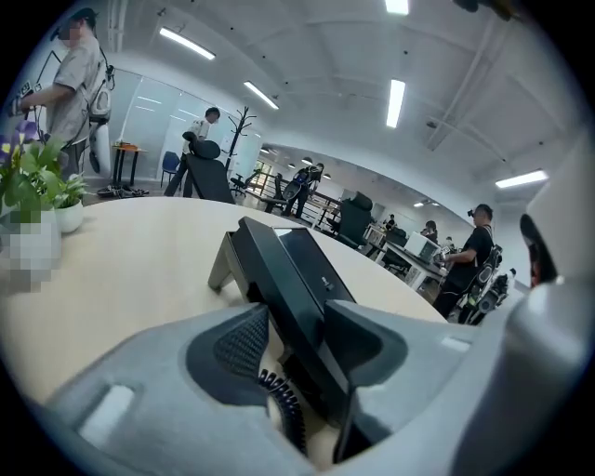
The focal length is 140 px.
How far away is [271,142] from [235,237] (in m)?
5.644

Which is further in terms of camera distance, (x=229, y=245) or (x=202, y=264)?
(x=202, y=264)

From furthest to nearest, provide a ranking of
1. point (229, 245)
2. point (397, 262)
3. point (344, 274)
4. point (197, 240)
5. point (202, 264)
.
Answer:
point (397, 262)
point (344, 274)
point (197, 240)
point (202, 264)
point (229, 245)

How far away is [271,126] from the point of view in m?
4.402

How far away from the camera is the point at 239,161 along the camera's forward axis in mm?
4322

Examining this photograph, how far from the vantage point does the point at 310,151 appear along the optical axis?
398.6cm

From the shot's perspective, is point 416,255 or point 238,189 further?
point 238,189

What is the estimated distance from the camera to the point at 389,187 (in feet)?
14.561

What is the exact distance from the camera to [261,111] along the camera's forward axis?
12.514ft

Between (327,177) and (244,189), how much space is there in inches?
125.13

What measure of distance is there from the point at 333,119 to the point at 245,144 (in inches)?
116.35

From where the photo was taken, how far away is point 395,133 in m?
2.816

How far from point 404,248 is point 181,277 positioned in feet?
6.978

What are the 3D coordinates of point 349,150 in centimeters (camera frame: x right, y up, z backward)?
(146.8, 241.8, -349.1)

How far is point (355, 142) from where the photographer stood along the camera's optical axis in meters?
3.364

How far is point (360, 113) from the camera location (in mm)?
3019

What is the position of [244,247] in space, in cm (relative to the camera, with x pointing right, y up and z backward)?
(-4.3, -1.0, -11.0)

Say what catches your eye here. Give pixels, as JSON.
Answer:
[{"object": "black plastic handset", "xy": [288, 297]}]
